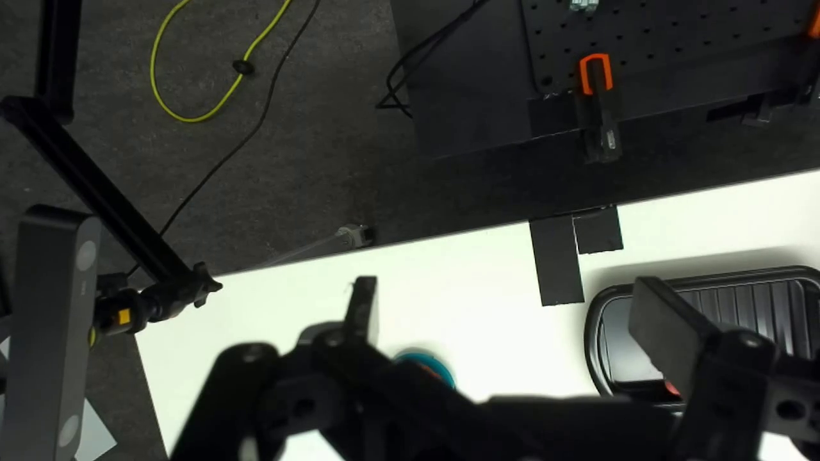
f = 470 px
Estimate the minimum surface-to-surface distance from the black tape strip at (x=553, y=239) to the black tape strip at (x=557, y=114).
9.8 centimeters

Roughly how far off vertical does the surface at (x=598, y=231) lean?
83°

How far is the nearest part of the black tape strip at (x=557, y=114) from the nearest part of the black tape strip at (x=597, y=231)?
9.8 centimeters

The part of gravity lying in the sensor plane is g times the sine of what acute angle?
19°

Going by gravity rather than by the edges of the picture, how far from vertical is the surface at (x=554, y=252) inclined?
86°

